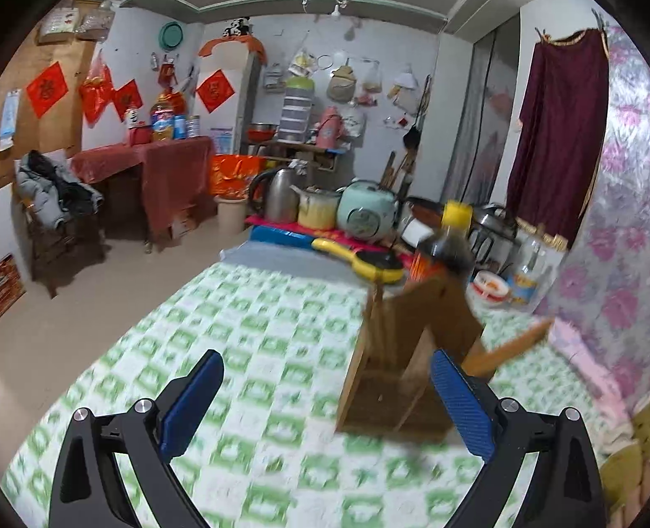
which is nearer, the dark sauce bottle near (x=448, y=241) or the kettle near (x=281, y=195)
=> dark sauce bottle
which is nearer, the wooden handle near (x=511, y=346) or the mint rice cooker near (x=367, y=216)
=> wooden handle
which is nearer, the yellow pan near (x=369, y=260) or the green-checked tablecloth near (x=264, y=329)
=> green-checked tablecloth
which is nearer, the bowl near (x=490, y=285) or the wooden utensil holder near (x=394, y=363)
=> wooden utensil holder
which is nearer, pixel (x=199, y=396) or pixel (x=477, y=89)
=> pixel (x=199, y=396)
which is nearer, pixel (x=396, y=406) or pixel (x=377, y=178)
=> pixel (x=396, y=406)
